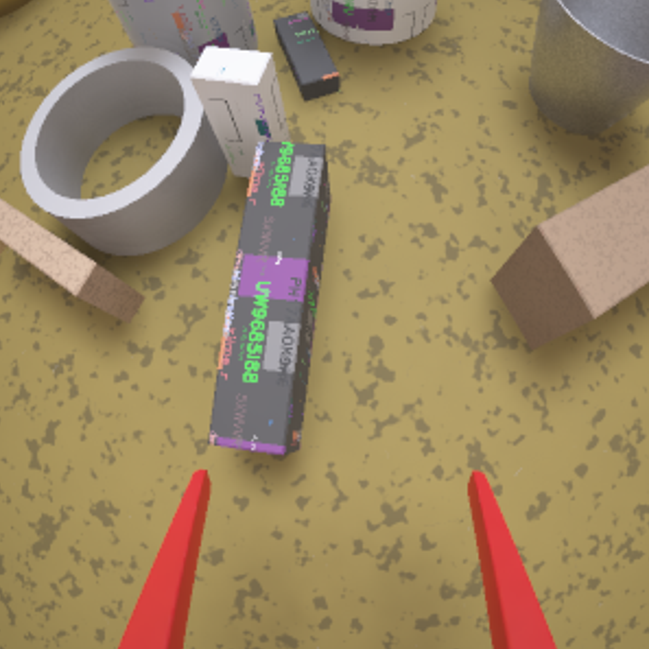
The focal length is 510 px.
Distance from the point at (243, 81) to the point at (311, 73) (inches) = 3.4
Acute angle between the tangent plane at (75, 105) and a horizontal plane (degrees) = 90
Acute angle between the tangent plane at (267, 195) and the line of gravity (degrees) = 90
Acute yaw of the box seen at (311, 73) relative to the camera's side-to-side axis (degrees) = 71
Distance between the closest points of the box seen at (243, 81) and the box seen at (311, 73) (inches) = 1.4
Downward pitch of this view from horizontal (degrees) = 77
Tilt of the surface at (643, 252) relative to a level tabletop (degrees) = 0
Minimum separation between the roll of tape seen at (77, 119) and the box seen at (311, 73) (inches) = 1.8
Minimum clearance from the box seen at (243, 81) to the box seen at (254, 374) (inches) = 0.2
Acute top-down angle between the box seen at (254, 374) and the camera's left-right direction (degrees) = 83
